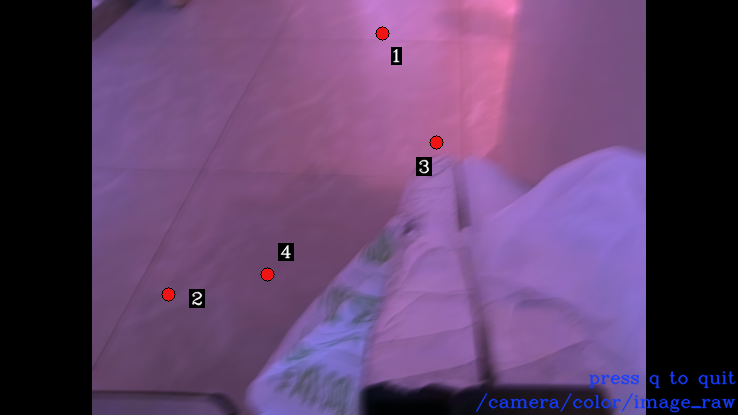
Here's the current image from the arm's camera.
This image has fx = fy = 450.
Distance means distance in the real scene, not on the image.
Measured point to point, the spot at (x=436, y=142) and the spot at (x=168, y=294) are 0.65 m apart.
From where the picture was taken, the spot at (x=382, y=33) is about 1.49 m away.
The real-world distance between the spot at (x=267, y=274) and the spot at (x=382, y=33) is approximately 0.95 m.
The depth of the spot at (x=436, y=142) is 1.10 m.
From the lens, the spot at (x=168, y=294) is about 0.88 m away.
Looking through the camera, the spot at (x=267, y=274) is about 0.89 m away.
